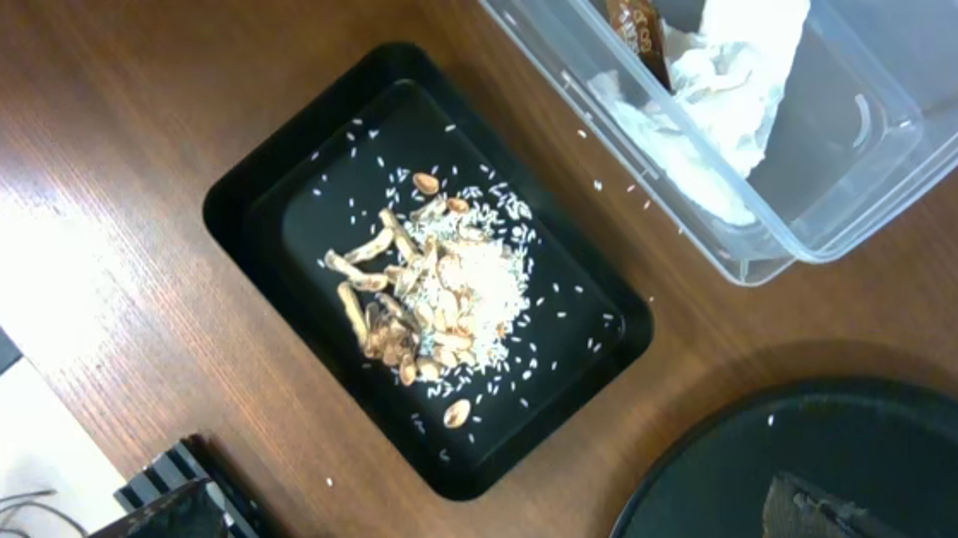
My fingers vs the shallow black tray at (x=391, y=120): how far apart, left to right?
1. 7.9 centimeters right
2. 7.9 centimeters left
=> 2. 7.9 centimeters left
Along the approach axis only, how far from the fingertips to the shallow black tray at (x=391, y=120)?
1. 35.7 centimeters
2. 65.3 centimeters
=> 1. 35.7 centimeters
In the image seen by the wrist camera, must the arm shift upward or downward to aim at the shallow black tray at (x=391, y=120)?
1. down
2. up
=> 2. up
